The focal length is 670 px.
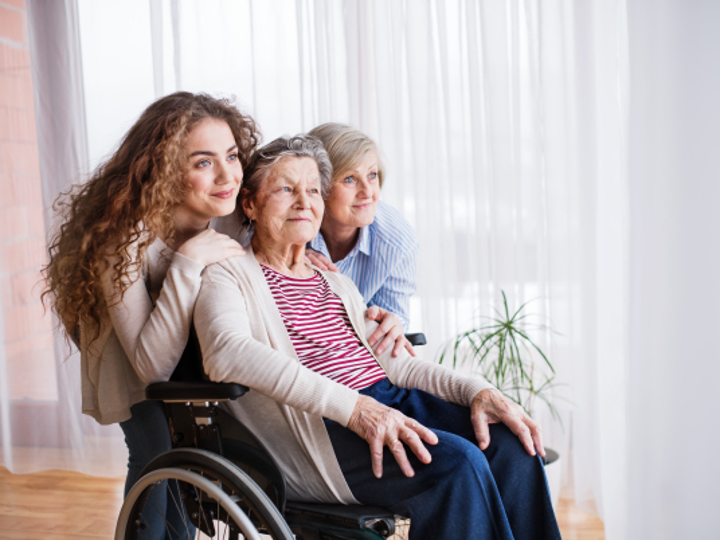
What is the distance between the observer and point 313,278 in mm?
1767

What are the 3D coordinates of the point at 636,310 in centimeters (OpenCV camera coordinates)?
(102, 15, 249)

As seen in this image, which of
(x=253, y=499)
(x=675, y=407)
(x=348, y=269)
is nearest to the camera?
(x=253, y=499)

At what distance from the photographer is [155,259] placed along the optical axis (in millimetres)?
1617

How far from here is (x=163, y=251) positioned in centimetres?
164

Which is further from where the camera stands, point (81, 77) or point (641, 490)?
point (81, 77)

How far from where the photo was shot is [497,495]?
137 centimetres

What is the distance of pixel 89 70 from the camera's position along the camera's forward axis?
10.4 ft

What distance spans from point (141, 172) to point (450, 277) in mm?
1541

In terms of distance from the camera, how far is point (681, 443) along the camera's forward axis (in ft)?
8.03

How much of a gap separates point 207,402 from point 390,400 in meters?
0.47

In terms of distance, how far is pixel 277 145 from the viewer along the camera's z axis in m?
1.70

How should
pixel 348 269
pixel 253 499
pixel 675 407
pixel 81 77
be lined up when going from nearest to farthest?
pixel 253 499
pixel 348 269
pixel 675 407
pixel 81 77

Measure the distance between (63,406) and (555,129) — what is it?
264cm

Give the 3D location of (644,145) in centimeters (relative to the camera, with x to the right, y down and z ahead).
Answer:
(103, -45, 244)

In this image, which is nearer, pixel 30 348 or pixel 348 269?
pixel 348 269

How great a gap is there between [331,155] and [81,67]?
1881 mm

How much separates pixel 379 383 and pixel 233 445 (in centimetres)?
40

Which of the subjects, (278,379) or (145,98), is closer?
(278,379)

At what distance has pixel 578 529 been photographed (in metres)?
2.62

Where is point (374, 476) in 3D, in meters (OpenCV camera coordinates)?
(0.03, 0.44, 1.43)

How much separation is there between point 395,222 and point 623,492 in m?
1.45

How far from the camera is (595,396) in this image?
8.61ft
